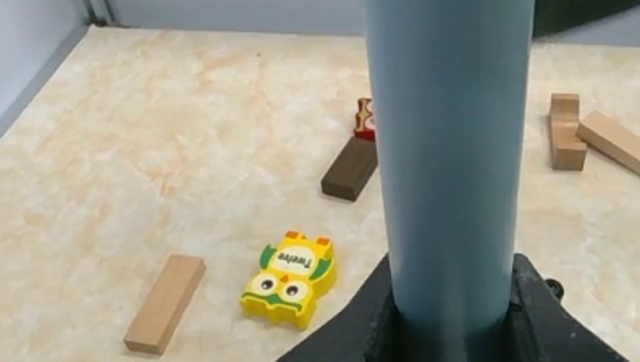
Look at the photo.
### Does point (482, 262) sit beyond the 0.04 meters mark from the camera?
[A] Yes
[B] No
A

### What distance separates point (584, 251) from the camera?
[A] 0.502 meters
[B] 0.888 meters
A

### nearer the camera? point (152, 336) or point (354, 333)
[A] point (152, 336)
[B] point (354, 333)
B

